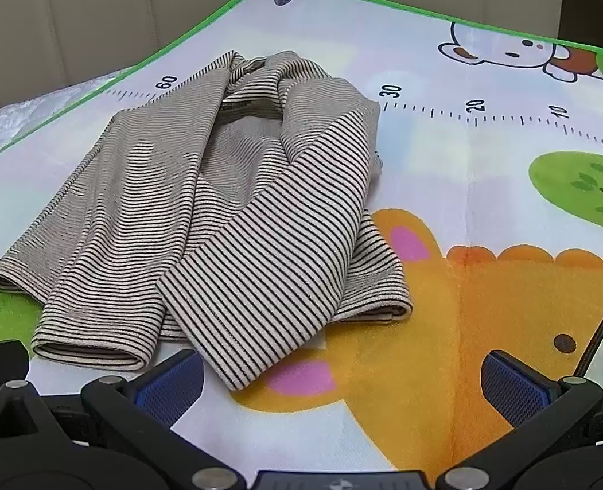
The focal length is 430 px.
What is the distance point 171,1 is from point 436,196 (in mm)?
542

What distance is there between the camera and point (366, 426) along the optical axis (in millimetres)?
209

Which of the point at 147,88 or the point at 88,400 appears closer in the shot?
the point at 88,400

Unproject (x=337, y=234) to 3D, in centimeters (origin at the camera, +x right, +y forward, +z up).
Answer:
(2.1, 24.6, 0.6)

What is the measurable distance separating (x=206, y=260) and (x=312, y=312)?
0.07 meters

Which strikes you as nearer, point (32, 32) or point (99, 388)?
point (99, 388)

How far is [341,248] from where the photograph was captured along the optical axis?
0.24m

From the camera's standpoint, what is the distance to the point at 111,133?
0.38 meters

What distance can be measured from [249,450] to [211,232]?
16.6cm

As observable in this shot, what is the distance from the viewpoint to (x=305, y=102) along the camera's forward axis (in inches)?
14.19

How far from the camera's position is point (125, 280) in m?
0.28

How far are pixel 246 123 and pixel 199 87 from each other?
0.231ft

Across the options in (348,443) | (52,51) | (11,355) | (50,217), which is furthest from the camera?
(52,51)

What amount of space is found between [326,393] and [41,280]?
22.5cm

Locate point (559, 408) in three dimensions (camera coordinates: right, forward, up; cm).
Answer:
(5.1, 7.0, -3.3)

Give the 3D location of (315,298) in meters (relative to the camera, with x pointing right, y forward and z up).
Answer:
(0.007, 0.229, -0.029)

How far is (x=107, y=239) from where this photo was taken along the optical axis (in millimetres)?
305

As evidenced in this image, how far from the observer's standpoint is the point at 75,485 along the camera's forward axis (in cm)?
5.0

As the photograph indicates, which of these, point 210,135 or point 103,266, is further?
point 210,135

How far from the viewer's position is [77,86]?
62.6cm

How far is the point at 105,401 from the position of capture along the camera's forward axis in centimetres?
7.9

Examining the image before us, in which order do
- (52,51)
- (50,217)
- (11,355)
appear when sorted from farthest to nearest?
1. (52,51)
2. (50,217)
3. (11,355)

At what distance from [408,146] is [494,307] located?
188 millimetres
